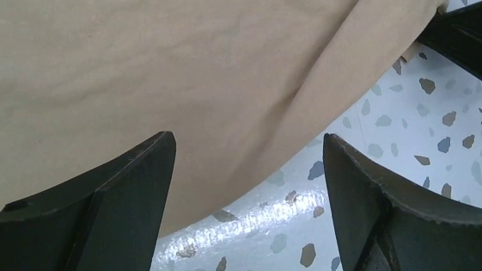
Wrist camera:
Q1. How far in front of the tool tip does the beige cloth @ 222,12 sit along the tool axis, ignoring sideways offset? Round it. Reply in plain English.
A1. The forward offset of the beige cloth @ 222,12 from the gripper's fingertips along the approach axis is 13cm.

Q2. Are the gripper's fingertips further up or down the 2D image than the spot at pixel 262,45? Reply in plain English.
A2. In the 2D image, the gripper's fingertips appear further down.

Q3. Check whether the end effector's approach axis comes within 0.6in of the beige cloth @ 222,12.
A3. no

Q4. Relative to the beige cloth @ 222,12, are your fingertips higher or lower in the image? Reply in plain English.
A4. The fingertips are lower in the image.

